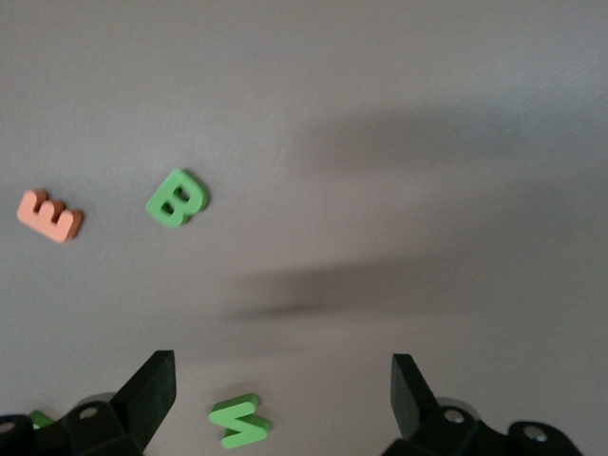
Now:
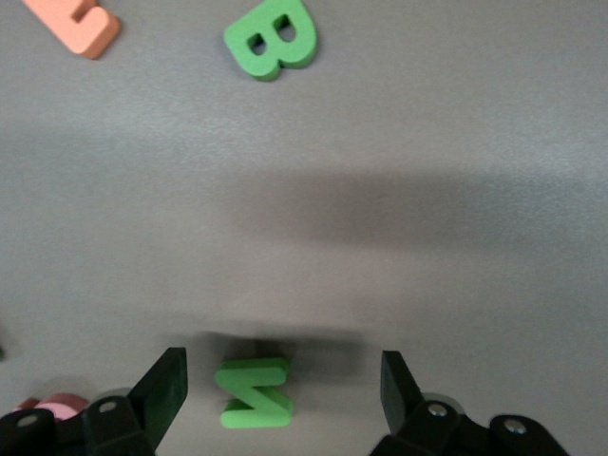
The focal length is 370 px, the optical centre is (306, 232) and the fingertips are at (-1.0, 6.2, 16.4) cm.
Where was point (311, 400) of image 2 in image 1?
[279, 417]
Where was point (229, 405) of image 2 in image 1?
[224, 434]
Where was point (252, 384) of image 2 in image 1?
[234, 416]
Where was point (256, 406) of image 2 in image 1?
[241, 430]
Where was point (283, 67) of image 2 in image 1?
[189, 217]
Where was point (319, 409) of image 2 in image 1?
[287, 423]
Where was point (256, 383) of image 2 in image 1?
[237, 415]
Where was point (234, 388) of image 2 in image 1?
[223, 422]
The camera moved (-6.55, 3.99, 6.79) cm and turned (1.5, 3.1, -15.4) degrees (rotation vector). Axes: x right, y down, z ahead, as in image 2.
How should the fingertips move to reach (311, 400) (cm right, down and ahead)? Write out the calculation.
Same point in image 1: (279, 417)
Lens distortion: small
Corrected for the turn = (279, 417) rotated by (-1.5, -3.1, 15.4) degrees = (208, 414)
Shift in x = 208 - 311 = -103 px
Pixels from centre = 208 - 306 = -98 px
Depth = (focal length * move right - pixels from centre * move ahead) / shift = (370 * (-6.55) - (-98) * 6.79) / (-103) = (-2423.5 - (-665.42)) / (-103) = -1758.08 / (-103) = 17.1 cm
Right of the camera = (x - centre x) * depth / focal length = (311 - 306) * 17.1 / 370 = 0.2 cm
Down from the camera = (y - centre y) * depth / focal length = (400 - 232) * 17.1 / 370 = 7.8 cm
From the fingertips = (right, down, depth) - fingertips = (0.2, 7.8, 17.1) - (-1.0, 6.2, 16.4) = (1.2, 1.6, 0.7) cm
Would closing now pinch that exact spot? maybe
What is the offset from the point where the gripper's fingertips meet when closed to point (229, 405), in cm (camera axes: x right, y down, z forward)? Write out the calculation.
Same point in image 1: (224, 434)
Lens distortion: small
Corrected for the turn = (224, 434) rotated by (-1.5, -3.1, 15.4) degrees = (148, 417)
Shift in x = 148 - 229 = -81 px
Pixels from centre = 148 - 306 = -158 px
Depth = (focal length * move right - pixels from centre * move ahead) / shift = (370 * (-6.55) - (-158) * 6.79) / (-81) = (-2423.5 - (-1072.82)) / (-81) = -1350.68 / (-81) = 16.7 cm
Right of the camera = (x - centre x) * depth / focal length = (229 - 306) * 16.7 / 370 = -3.5 cm
Down from the camera = (y - centre y) * depth / focal length = (405 - 232) * 16.7 / 370 = 7.8 cm
From the fingertips = (right, down, depth) - fingertips = (-3.5, 7.8, 16.7) - (-1.0, 6.2, 16.4) = (-2.5, 1.6, 0.3) cm
Would closing now pinch that exact spot? maybe
